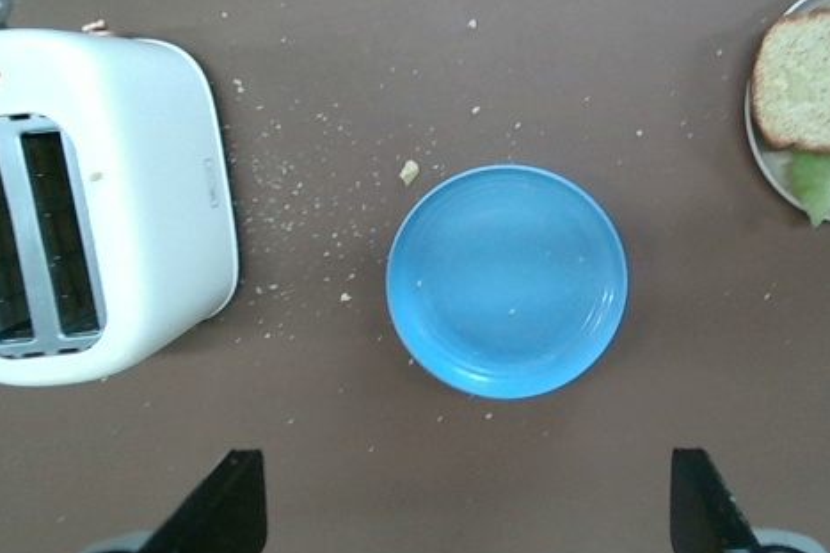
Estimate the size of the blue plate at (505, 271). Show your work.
Actual size ≈ 19.8 cm
Opposite edges: (388, 281), (626, 281)
Apparent size = 626 − 388 = 238 px
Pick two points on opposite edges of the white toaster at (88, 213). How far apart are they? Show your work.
Actual size ≈ 21.4 cm
Opposite edges: (88, 34), (88, 379)
Apparent size = 379 − 34 = 345 px
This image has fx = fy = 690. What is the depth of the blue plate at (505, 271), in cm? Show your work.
Depth = focal length × actual size ÷ apparent size = 690 × 19.8 ÷ 238 = 57.4 cm
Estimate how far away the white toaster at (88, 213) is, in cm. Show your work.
Depth = focal length × actual size ÷ apparent size = 690 × 21.4 ÷ 345 = 42.8 cm
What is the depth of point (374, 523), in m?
0.625
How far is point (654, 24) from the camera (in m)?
0.563
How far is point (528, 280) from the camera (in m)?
0.587
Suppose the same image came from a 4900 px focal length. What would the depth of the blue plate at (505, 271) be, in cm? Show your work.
Depth = focal length × actual size ÷ apparent size = 4900 × 19.8 ÷ 238 = 407.6 cm
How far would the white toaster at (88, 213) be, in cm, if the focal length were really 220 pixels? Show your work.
Depth = focal length × actual size ÷ apparent size = 220 × 21.4 ÷ 345 = 13.6 cm
